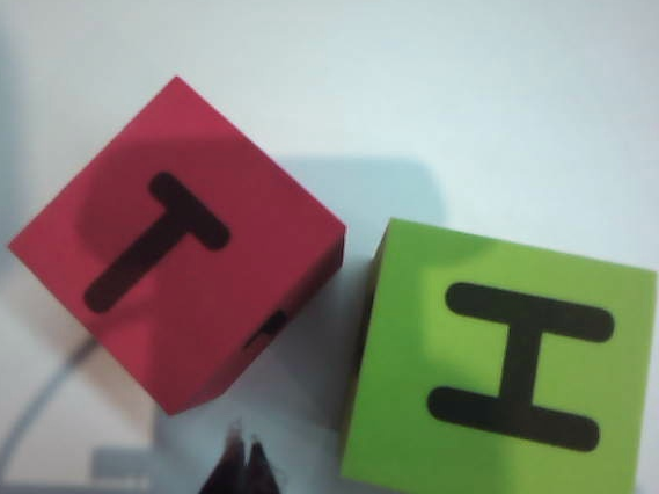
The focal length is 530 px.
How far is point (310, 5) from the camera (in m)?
0.169
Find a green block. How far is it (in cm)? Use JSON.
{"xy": [498, 406], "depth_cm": 9.7}
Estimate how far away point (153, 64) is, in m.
0.169
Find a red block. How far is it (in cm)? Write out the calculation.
Position in the image: (181, 246)
Edges: (96, 338), (270, 160)
Size in the image = sqrt((270 - 96)**2 + (338 - 160)**2) = 249 px
Physical size ~ 5.0 cm
Depth = focal length * physical size / size in the image = 530 * 5.0 / 249 = 10.6 cm
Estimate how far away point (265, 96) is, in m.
0.165
